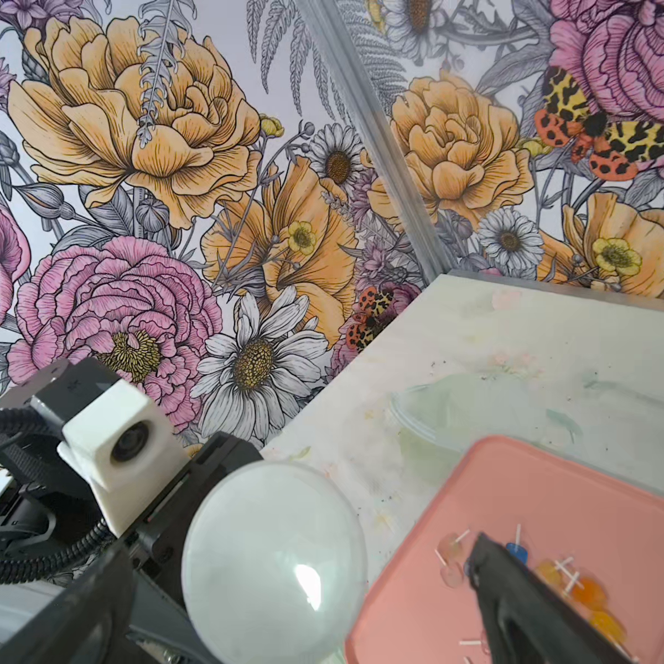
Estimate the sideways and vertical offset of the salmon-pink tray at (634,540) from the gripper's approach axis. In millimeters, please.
298 right / 210 down
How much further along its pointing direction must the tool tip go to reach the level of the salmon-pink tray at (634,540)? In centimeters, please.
16.9
